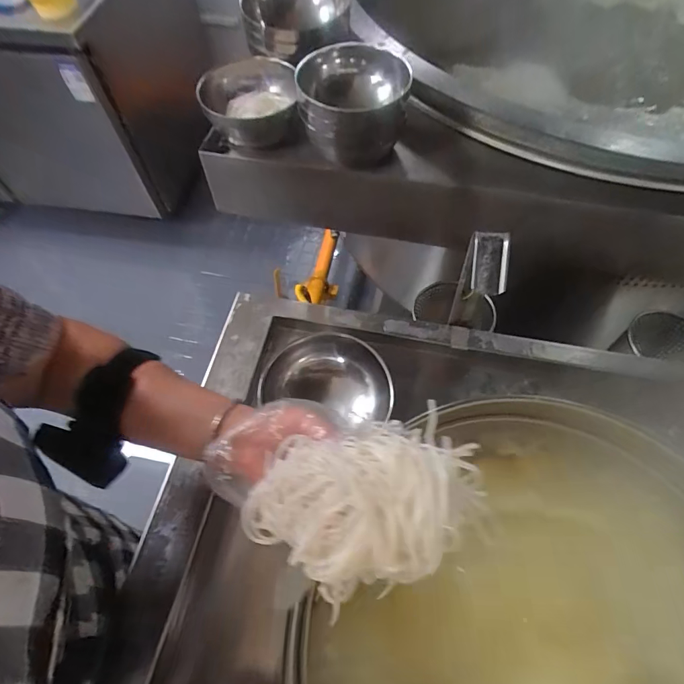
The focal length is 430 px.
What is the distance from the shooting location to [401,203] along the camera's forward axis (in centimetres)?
64.4

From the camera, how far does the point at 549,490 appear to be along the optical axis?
575mm

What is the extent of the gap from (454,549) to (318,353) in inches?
12.06

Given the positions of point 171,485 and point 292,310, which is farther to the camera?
point 292,310

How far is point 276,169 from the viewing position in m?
0.652

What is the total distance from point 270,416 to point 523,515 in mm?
411

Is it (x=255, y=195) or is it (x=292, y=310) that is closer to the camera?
(x=292, y=310)

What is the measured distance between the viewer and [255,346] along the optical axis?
1.895 ft

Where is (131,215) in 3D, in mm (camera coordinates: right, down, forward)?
(-711, -427, 1458)

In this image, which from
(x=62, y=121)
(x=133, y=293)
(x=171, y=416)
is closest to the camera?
(x=171, y=416)

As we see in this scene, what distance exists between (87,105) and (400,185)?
96.9 cm

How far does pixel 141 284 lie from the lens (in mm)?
1549

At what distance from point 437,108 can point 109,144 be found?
100.0 cm

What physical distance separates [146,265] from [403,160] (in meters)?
1.182

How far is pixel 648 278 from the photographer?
0.736 m

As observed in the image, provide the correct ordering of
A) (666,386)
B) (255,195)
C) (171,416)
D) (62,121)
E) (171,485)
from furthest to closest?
(62,121), (255,195), (666,386), (171,485), (171,416)

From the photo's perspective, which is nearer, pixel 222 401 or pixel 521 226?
pixel 222 401

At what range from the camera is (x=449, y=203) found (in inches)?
24.92

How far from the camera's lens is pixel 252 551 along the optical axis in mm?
512

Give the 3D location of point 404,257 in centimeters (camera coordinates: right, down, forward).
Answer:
(17.8, -24.4, 124.0)

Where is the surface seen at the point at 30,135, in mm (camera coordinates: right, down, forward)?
(-875, -581, 1214)

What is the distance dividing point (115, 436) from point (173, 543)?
0.554 feet

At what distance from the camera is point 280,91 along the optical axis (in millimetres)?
654
